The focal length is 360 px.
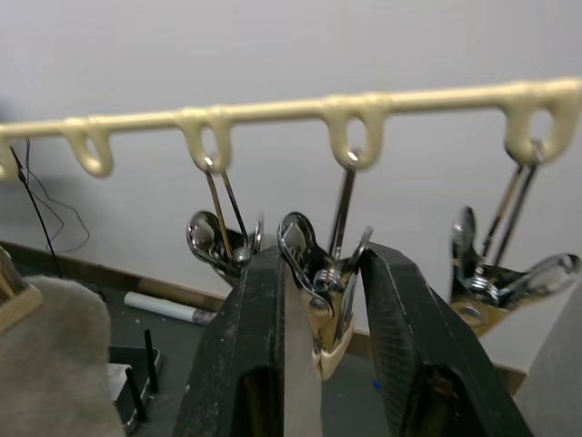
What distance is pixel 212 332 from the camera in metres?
0.07

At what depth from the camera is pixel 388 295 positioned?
77 mm

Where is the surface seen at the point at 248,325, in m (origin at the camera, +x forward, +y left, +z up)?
(0.066, 0.008, -0.020)

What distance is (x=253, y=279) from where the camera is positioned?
0.08 metres

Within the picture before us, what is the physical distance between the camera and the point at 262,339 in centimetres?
6.3

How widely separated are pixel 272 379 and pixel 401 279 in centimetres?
3.5

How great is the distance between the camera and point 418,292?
0.07 m

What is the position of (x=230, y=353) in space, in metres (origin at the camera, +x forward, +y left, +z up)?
(0.061, 0.010, -0.024)

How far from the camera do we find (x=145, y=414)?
2.816 feet

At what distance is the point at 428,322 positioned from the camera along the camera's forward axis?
0.07 metres

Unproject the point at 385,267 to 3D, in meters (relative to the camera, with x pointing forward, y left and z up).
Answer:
(0.083, -0.022, -0.012)

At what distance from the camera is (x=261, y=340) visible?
63 mm

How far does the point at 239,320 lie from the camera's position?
6.7 centimetres
